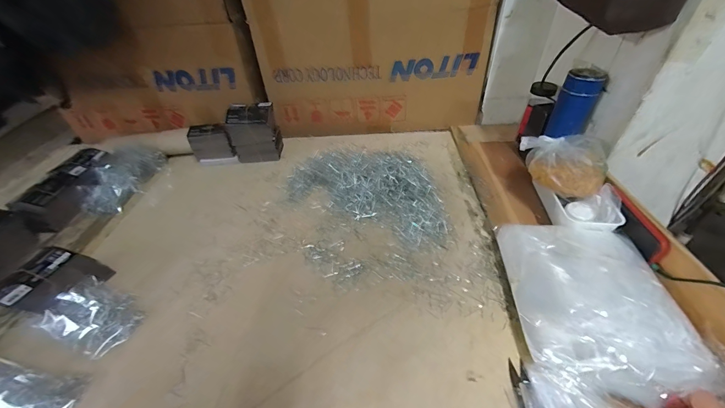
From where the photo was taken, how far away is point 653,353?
0.358m

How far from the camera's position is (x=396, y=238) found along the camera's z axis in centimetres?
57.3

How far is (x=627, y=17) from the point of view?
43.3 centimetres

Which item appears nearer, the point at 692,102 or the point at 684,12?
the point at 684,12

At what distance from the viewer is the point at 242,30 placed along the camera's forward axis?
714 mm

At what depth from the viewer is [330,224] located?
601 mm

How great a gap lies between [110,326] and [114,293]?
0.190 ft

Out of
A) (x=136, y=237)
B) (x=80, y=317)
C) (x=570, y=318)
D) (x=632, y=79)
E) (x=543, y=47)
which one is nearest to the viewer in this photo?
(x=570, y=318)

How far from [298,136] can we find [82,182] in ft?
1.651

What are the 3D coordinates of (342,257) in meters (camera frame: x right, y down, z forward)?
(-0.035, 0.094, 0.543)

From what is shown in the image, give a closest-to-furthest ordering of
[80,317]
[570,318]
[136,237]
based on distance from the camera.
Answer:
1. [570,318]
2. [80,317]
3. [136,237]

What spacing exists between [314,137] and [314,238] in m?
0.390

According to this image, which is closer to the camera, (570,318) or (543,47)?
(570,318)

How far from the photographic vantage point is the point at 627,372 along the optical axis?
14.03 inches

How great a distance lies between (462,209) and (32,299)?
0.713 metres

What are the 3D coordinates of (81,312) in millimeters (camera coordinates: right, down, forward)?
(-417, 161, 457)

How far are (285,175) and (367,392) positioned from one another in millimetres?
508

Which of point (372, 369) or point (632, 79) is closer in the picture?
point (372, 369)

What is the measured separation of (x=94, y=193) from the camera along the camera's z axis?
0.657 meters

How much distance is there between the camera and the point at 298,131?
89.3 cm

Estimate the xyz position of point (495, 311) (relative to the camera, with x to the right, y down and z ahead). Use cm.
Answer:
(19.7, 16.0, 45.7)

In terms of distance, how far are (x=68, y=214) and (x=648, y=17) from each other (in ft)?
3.511

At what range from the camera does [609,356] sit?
0.354 meters
